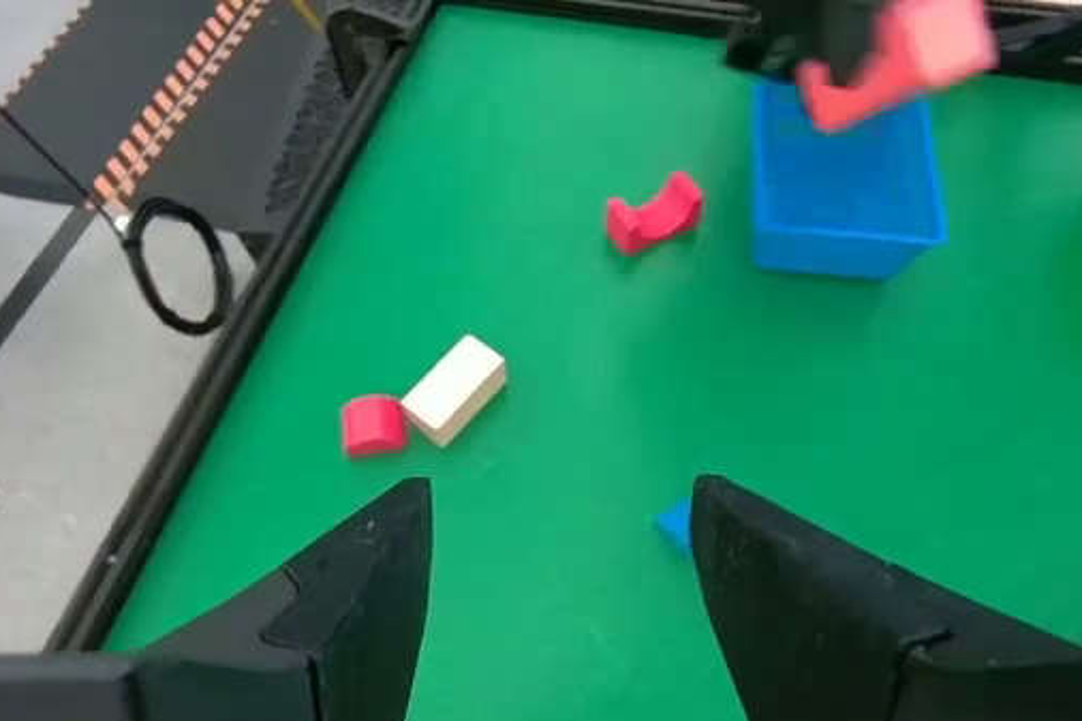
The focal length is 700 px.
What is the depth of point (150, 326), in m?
1.51
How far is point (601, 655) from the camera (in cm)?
36.3
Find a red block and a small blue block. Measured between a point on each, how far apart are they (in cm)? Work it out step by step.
Red block: pixel (373, 418), depth ≈ 41.5 cm
Small blue block: pixel (672, 520), depth ≈ 38.7 cm
Gap in the image plane ≈ 18.2 cm
Depth gap = 41.5 - 38.7 = 2.8 cm
Straight-line distance = √(gap in the image plane² + depth gap²) = √(18.2² + 2.8²) = 18.4 cm
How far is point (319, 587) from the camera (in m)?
0.07
